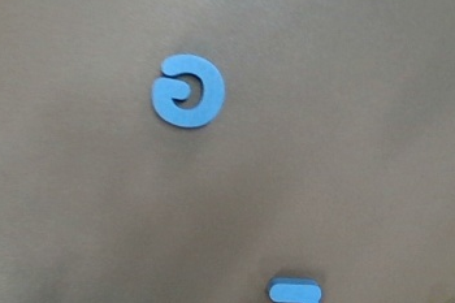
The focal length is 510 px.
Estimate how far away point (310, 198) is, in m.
0.232
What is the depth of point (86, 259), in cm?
23.3
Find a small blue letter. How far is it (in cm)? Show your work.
Pixel: (168, 92)
Opposite edges: (152, 90), (224, 90)
Size in pixels = 224 − 152 = 72 px
True size ≈ 3.1 cm
Distance from the camera = focal length × true size / size in pixels = 510 × 3.1 / 72 = 22.0 cm
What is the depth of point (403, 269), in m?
0.237
